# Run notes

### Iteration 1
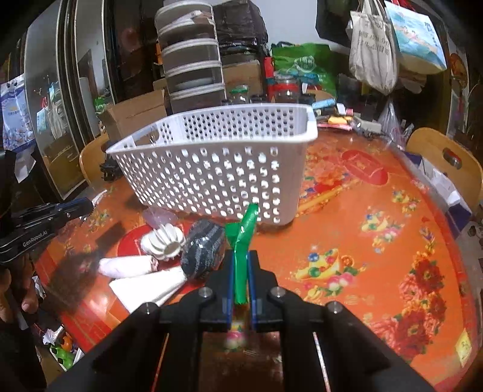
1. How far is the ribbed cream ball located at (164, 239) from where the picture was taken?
Roughly 0.194 m.
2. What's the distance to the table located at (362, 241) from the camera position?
Roughly 0.199 m.
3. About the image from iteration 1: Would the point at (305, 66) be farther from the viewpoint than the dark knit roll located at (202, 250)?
Yes.
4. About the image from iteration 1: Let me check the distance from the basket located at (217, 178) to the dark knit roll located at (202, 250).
Roughly 0.076 m.

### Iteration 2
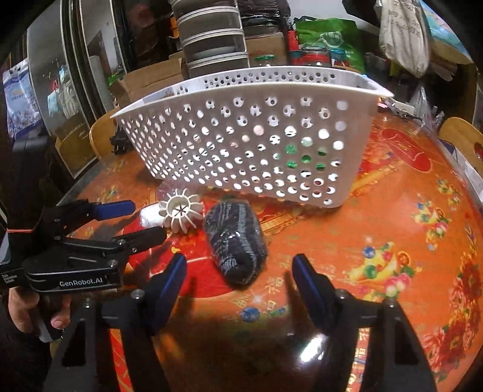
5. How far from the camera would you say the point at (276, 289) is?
Roughly 0.134 m.
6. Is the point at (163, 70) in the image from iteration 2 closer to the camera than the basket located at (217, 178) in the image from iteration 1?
No.
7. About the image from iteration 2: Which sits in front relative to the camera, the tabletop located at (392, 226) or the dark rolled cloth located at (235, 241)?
The dark rolled cloth.
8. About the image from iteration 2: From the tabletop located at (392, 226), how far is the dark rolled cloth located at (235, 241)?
Roughly 0.166 m.
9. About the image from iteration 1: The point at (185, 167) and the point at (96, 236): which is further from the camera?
The point at (96, 236).
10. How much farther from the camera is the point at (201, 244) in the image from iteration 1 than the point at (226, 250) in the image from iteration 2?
0.058 m.
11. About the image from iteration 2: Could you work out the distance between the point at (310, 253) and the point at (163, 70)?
Roughly 0.612 m.
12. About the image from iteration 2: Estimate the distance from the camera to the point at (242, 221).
Roughly 0.136 m.
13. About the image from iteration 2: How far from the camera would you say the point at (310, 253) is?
Roughly 0.149 m.
